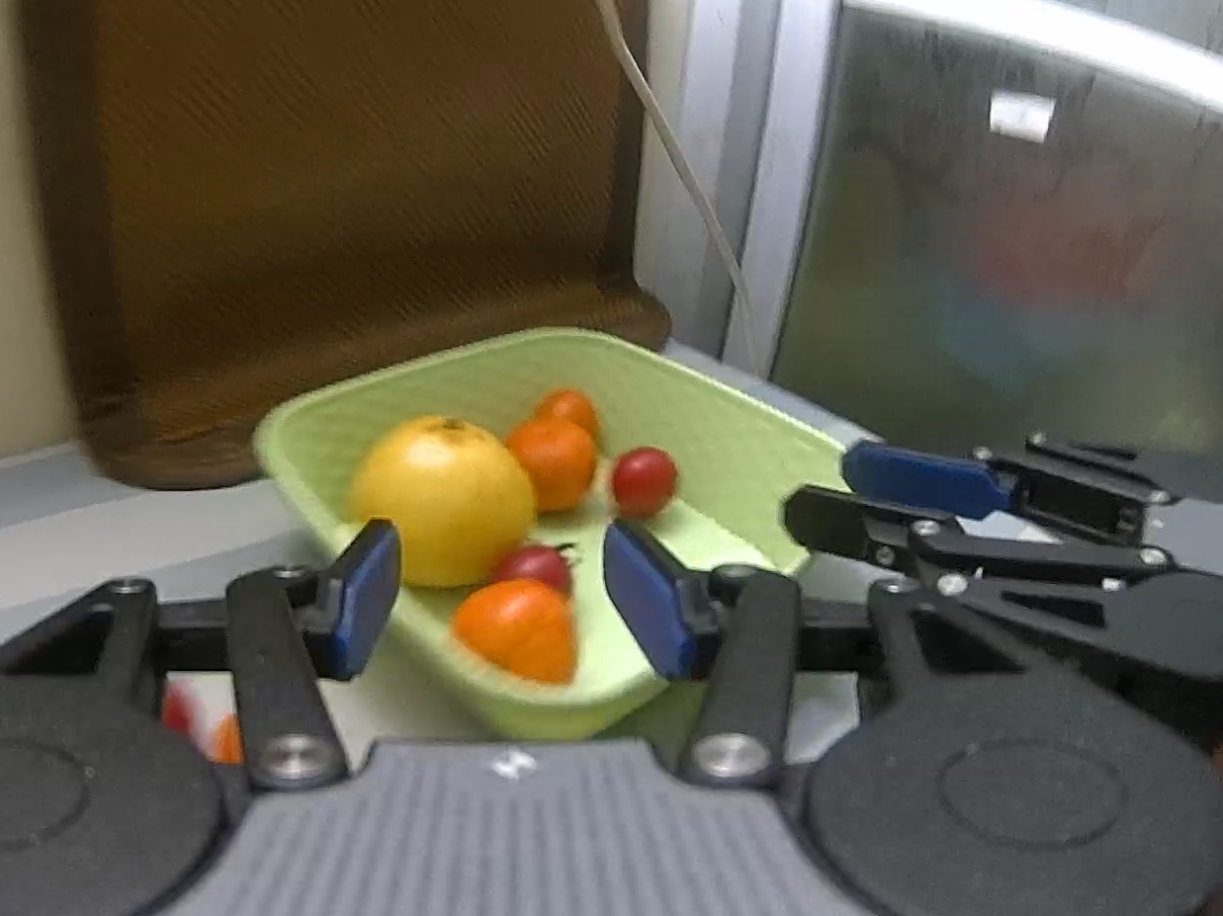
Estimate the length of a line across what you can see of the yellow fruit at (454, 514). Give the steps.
Real span ≈ 5.6 cm
Edge pixels: (389, 431), (494, 564)
Apparent span = √((494 − 389)² + (564 − 431)²) = 169 px
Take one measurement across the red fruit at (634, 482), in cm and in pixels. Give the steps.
Real span ≈ 2.6 cm
Edge pixels: (611, 482), (676, 482)
Apparent span = 676 − 611 = 65 px
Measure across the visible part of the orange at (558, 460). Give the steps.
Real span ≈ 3.7 cm
Edge pixels: (537, 418), (579, 502)
Apparent span = √((579 − 537)² + (502 − 418)²) = 94 px
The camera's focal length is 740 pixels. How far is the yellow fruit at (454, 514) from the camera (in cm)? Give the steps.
Distance = focal length × real span / apparent span = 740 × 5.6 / 169 = 24.5 cm
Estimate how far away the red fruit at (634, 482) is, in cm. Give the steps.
Distance = focal length × real span / apparent span = 740 × 2.6 / 65 = 29.6 cm
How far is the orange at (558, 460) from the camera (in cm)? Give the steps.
Distance = focal length × real span / apparent span = 740 × 3.7 / 94 = 29.1 cm
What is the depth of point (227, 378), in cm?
35.6
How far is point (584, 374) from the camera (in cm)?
33.8
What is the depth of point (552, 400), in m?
0.323
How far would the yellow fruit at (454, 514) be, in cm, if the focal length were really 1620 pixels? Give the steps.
Distance = focal length × real span / apparent span = 1620 × 5.6 / 169 = 53.7 cm
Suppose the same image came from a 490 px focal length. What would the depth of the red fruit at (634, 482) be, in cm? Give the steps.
Distance = focal length × real span / apparent span = 490 × 2.6 / 65 = 19.6 cm
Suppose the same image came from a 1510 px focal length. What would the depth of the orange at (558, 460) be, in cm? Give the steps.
Distance = focal length × real span / apparent span = 1510 × 3.7 / 94 = 59.4 cm
